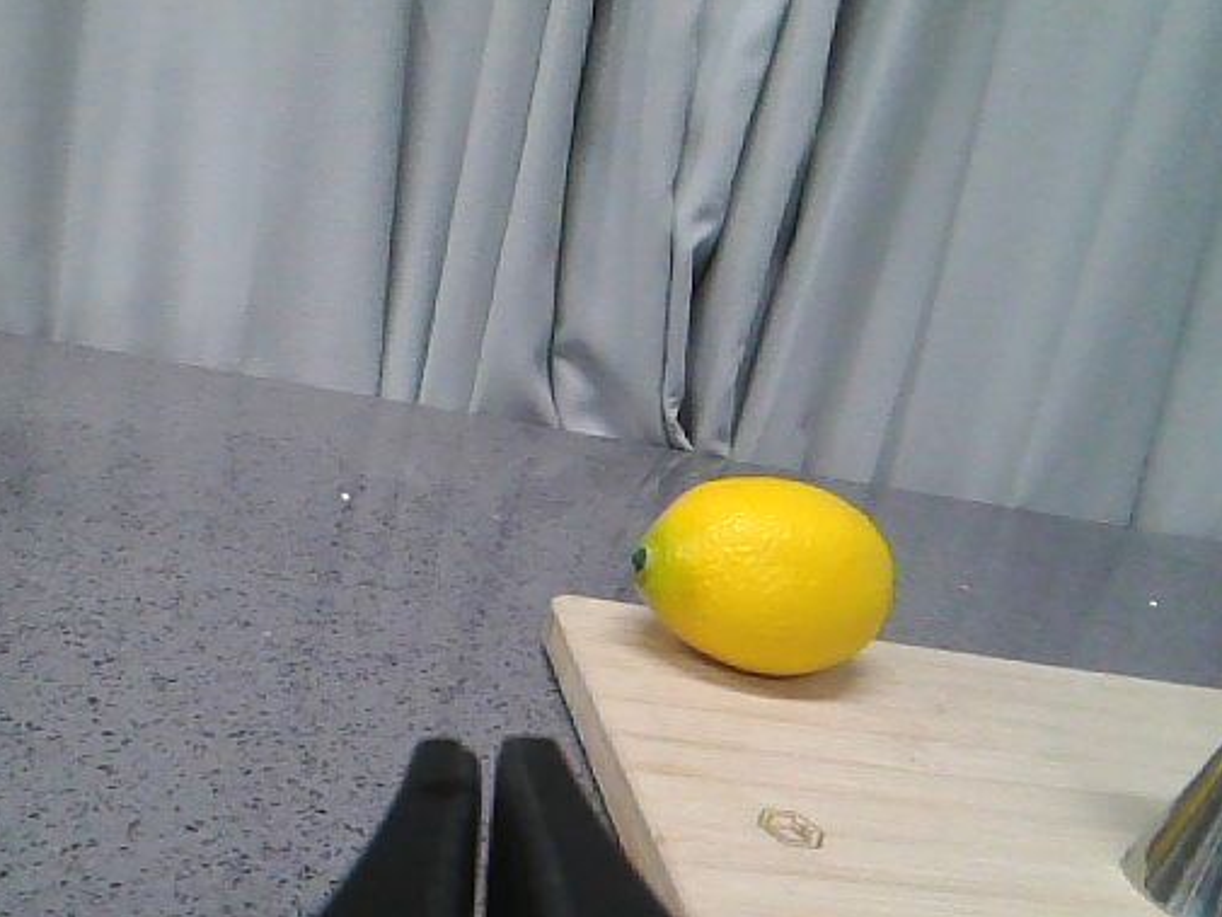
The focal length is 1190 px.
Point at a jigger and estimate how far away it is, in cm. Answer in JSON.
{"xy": [1196, 864], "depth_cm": 31.0}
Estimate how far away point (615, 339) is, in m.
0.741
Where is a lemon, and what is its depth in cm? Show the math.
Location: (765, 569)
Edge pixels: (659, 518), (877, 628)
Size in pixels = √((877 − 659)² + (628 − 518)²) = 244 px
Actual size ≈ 7.8 cm
Distance = focal length × actual size / size in pixels = 1190 × 7.8 / 244 = 38.0 cm
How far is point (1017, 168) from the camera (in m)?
0.773
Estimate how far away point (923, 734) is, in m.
0.386
